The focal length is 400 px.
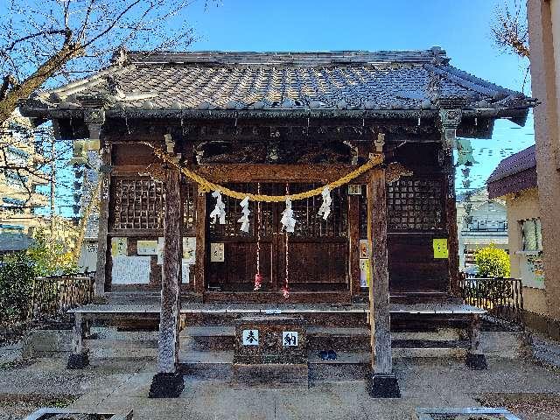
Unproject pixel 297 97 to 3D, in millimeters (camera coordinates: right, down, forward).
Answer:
(303, -1995, 7117)

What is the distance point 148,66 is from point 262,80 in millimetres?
3770

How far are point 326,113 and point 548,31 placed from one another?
10614 millimetres

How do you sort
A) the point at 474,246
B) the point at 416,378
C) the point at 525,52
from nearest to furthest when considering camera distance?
1. the point at 416,378
2. the point at 525,52
3. the point at 474,246

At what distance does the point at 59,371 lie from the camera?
8.13 m

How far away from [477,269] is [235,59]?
1687 centimetres

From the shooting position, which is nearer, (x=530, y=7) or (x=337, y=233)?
(x=337, y=233)

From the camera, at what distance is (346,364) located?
24.1 ft

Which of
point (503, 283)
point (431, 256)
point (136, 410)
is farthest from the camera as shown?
point (503, 283)

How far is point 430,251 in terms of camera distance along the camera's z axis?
356 inches

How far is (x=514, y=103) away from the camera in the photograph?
6352mm

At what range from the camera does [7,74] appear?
8.44 meters

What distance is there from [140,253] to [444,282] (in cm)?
691

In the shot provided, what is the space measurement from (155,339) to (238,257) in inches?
99.5

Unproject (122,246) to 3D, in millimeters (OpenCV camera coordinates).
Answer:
(-3617, 832, 9188)

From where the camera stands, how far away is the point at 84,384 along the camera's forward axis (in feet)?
24.1

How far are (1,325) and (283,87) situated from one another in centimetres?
1116

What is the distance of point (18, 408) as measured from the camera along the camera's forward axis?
651cm

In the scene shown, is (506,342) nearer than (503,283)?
Yes

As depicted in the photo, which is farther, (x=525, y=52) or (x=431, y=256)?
(x=525, y=52)

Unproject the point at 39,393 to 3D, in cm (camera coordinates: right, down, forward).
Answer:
(-415, 316, 693)

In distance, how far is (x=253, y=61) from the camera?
37.7 feet

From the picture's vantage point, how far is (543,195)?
40.4ft
